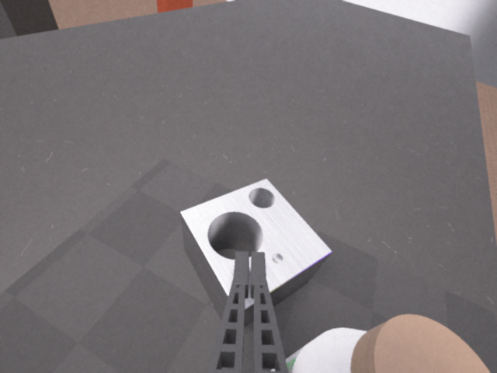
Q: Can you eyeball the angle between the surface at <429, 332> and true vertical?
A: roughly 90°
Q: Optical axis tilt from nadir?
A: roughly 44°
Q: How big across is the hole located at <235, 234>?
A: roughly 3.7 cm
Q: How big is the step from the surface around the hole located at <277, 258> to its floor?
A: roughly 1.0 cm
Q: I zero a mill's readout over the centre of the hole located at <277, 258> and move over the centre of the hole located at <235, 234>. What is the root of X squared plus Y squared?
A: roughly 3.1 cm
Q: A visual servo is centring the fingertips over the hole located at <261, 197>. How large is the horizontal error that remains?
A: roughly 5.5 cm
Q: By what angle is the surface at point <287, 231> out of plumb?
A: roughly 90°
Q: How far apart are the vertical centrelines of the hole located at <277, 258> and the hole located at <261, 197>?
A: roughly 5.0 cm
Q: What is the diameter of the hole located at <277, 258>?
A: roughly 0.7 cm
